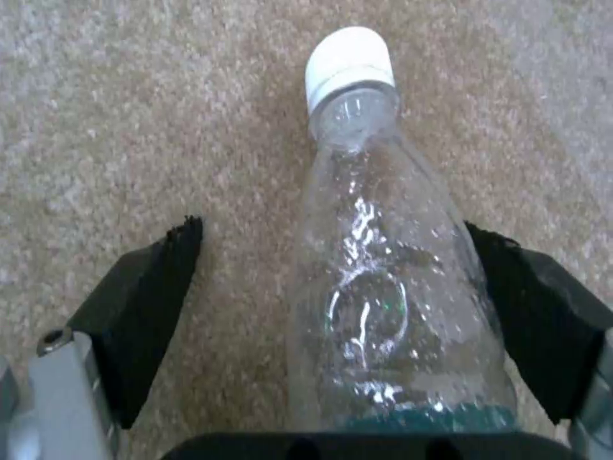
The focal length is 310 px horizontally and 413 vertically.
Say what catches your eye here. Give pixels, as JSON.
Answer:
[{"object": "clear bottle", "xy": [377, 274]}]

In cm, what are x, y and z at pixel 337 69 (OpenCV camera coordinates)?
(1.0, -4.0, 10.3)

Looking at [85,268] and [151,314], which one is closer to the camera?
[151,314]

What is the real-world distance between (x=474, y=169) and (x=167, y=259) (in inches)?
5.52

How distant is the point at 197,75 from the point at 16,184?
6.9 cm

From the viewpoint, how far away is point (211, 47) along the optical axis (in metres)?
0.134

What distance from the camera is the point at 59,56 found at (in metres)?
0.118

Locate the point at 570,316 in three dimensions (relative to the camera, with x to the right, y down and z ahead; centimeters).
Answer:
(6.6, 1.6, 7.7)

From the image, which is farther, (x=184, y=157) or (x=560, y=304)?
(x=184, y=157)

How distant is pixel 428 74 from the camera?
15.9cm

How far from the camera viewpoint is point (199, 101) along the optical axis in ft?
0.417

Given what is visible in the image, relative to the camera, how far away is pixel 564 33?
190 millimetres

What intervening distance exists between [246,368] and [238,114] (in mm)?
76

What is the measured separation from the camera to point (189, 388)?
10.3 centimetres

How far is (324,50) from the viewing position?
0.108m

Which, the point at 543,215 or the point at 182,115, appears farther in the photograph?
the point at 543,215

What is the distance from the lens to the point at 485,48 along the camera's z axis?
0.566 ft

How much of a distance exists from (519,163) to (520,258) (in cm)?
8.7
